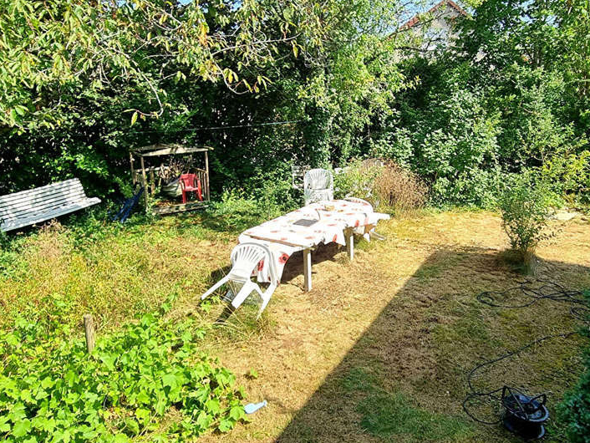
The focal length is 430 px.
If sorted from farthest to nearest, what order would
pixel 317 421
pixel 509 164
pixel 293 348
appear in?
1. pixel 509 164
2. pixel 293 348
3. pixel 317 421

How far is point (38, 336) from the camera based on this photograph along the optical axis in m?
3.56

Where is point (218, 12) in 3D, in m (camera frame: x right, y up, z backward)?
(-1.32, 3.65, -7.60)

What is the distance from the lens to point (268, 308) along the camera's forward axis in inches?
186

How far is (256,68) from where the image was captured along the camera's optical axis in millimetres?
8054

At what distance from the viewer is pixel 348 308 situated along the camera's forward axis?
4.75 metres

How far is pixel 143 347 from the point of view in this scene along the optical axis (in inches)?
120

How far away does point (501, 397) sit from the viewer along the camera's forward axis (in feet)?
10.5

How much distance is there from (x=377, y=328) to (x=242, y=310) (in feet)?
4.57

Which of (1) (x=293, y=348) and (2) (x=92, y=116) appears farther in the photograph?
(2) (x=92, y=116)

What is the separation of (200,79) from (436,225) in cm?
531

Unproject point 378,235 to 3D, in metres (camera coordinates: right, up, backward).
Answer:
(1.38, -0.23, -6.93)

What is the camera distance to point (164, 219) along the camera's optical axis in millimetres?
8039

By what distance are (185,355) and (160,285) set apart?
1.89 meters

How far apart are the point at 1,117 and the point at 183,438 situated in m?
3.15

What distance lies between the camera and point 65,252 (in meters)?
5.93

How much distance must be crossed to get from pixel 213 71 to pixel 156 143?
3874 mm

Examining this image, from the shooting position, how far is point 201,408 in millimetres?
3151

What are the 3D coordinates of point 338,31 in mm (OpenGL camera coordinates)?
(745, 3173, -7185)

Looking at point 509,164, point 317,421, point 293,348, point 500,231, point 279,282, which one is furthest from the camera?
point 509,164

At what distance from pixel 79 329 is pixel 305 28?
5.01 metres

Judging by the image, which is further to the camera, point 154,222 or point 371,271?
point 154,222

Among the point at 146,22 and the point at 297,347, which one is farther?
the point at 146,22
